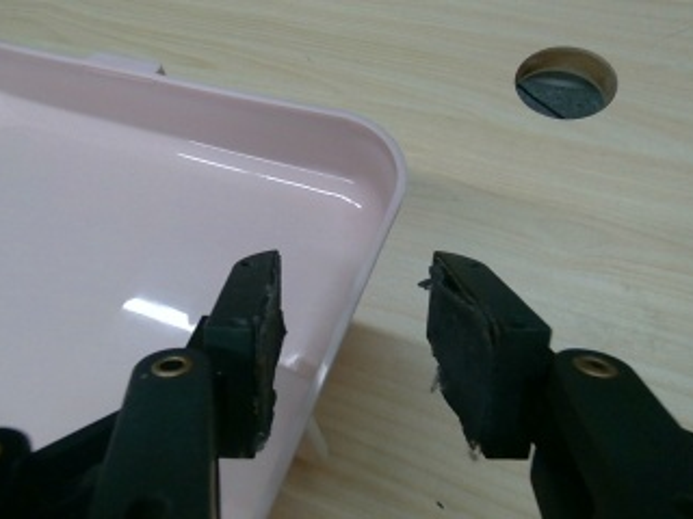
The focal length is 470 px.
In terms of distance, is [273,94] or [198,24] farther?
[198,24]

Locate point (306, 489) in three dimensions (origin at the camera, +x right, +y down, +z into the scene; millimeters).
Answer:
(-17, 95, 192)

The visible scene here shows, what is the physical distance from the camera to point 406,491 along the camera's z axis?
18.8 centimetres

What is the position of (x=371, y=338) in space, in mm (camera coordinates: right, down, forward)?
(11, 36, 214)

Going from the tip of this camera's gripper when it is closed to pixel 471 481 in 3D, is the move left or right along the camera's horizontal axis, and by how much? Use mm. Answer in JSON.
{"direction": "right", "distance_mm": 47}

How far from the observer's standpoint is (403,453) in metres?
0.194

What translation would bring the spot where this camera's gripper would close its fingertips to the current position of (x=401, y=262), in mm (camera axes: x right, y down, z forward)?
(25, -5, 114)

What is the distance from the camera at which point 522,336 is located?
0.073 meters

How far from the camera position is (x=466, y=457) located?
0.191 metres

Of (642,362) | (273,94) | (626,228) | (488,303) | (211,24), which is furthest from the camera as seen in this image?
(211,24)

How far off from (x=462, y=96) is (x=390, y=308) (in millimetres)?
127

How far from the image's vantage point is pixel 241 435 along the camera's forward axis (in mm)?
74

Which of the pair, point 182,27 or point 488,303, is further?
point 182,27

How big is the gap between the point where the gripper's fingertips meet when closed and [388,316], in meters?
0.108

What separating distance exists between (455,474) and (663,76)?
0.224 metres

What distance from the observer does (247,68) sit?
0.955ft

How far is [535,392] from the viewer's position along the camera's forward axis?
0.076 meters

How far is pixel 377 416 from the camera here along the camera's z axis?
0.201m

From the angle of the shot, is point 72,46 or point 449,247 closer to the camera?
point 449,247

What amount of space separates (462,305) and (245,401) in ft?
0.134

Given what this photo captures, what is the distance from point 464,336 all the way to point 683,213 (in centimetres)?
19.1

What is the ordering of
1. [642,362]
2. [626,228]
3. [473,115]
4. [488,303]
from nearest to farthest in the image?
[488,303]
[642,362]
[626,228]
[473,115]

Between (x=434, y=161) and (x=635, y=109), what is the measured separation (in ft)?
0.338

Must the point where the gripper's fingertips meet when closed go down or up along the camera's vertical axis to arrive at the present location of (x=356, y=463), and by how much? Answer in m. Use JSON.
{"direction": "down", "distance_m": 0.078}

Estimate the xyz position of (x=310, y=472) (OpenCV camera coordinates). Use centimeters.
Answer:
(-1.5, 8.9, 19.5)

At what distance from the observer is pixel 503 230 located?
0.228 metres

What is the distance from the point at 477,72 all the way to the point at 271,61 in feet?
0.404
